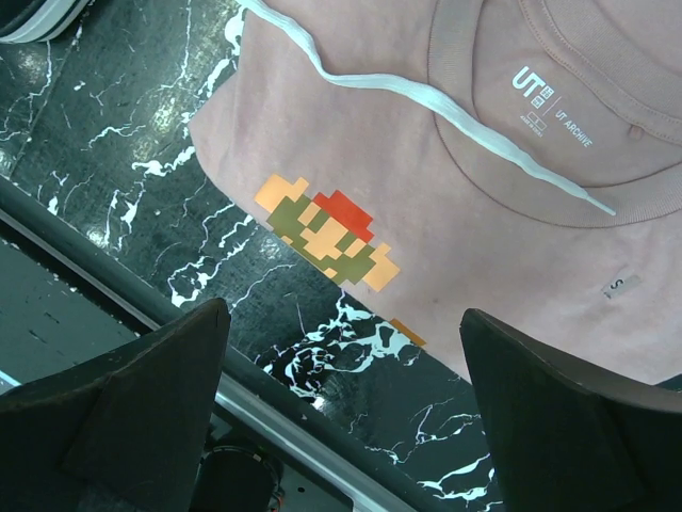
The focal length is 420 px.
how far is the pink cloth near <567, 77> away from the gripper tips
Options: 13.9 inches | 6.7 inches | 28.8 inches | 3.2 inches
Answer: 6.7 inches
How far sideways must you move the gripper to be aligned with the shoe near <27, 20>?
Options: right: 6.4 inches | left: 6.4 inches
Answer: left: 6.4 inches
